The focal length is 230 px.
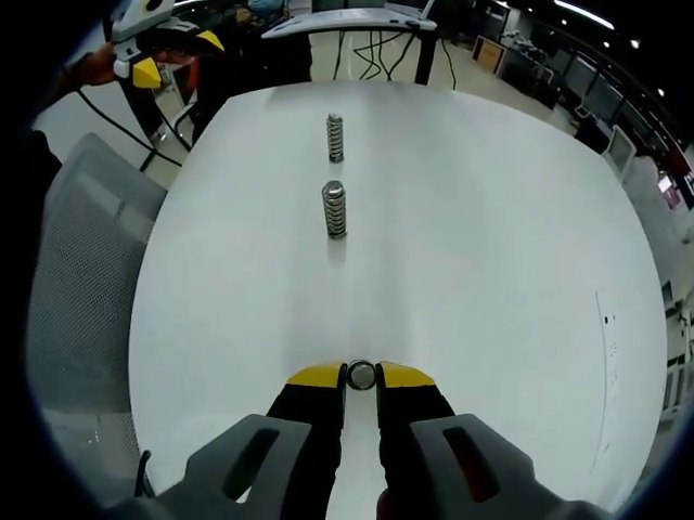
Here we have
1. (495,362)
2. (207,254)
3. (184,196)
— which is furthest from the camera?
(184,196)

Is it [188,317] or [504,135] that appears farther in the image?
[504,135]

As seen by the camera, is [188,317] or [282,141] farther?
[282,141]

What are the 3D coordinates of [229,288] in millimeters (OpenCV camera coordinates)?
(-106, 20, 172)

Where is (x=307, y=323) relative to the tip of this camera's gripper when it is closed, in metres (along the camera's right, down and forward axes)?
(-0.040, -0.018, 0.038)

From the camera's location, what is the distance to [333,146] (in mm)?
211

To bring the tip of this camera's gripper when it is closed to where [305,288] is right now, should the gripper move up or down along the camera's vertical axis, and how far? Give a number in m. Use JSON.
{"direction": "up", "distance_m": 0.043}

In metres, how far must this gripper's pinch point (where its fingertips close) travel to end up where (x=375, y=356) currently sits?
0.032

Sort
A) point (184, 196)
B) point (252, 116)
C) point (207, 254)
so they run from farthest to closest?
1. point (252, 116)
2. point (184, 196)
3. point (207, 254)

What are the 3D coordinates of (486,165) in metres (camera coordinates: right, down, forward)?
(0.171, -0.130, 0.245)

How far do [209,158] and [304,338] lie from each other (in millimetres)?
269

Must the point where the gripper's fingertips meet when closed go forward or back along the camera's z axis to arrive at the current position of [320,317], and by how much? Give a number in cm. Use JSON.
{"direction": "forward", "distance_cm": 4.1}

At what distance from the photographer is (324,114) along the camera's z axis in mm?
278

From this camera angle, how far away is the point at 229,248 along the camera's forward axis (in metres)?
0.188

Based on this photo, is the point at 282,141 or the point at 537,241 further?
the point at 282,141

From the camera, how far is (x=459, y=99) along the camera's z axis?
1.090ft

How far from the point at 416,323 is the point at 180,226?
0.842 feet

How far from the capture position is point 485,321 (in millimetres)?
166

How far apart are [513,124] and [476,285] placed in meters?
0.398

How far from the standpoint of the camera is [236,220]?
0.200m

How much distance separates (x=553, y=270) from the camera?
0.187 m

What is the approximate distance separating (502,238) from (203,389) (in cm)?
30.9

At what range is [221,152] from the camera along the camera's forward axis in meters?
0.247

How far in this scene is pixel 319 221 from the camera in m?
0.200

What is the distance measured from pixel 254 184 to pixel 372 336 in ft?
0.631

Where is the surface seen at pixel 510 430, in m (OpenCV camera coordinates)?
(0.134, 0.144, 0.124)

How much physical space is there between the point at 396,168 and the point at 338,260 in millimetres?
125
